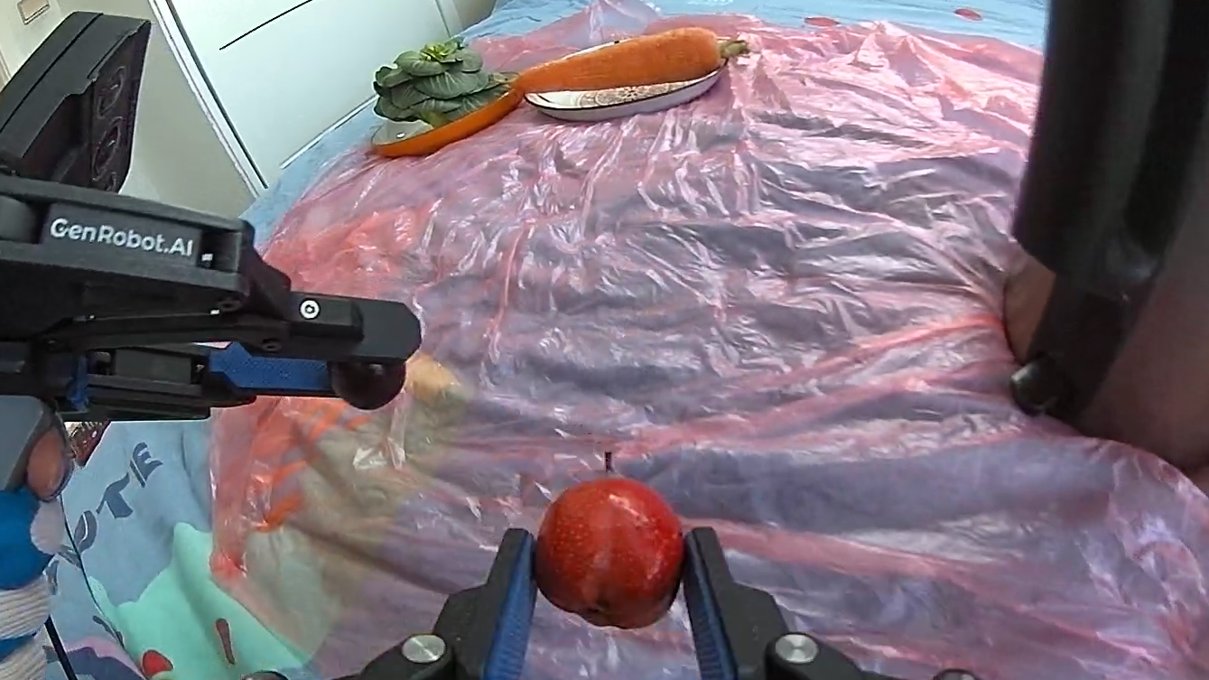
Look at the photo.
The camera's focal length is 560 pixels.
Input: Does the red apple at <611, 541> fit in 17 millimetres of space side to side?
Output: no
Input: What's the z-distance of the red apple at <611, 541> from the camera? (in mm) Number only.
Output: 106
